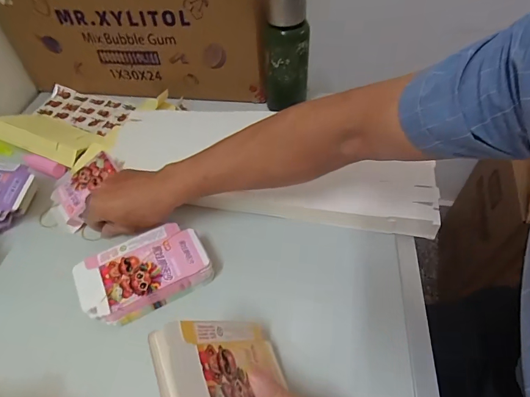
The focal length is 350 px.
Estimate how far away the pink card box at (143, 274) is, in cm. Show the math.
Edges: (79, 304), (204, 246)
Real size ≈ 16.8 cm
Size in the image = √((204 - 79)² + (304 - 246)²) = 138 px
Distance = focal length · real size / size in the image = 350 · 16.8 / 138 = 42.6 cm
